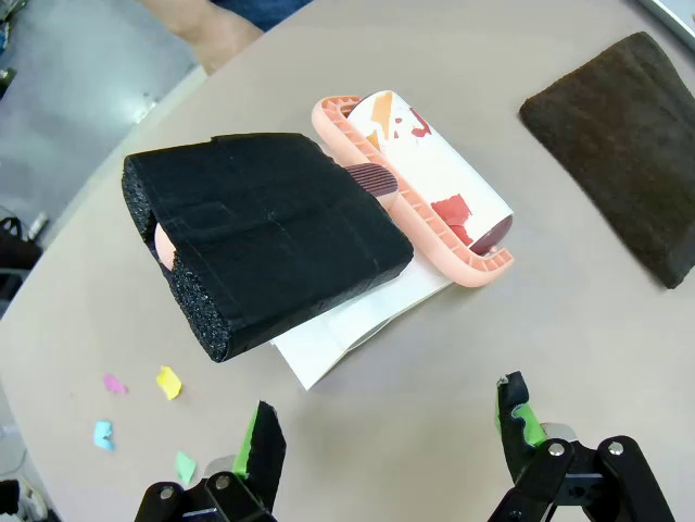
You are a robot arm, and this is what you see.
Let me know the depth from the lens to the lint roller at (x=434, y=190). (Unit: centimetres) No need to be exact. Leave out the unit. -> 19
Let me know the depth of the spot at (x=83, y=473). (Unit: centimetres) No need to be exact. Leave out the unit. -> 26
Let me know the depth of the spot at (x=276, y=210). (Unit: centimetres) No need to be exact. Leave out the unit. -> 13
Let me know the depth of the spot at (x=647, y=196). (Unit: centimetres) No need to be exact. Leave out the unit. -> 21
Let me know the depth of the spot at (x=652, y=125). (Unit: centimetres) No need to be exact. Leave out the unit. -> 22
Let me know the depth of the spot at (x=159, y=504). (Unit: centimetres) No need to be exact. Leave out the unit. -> 8
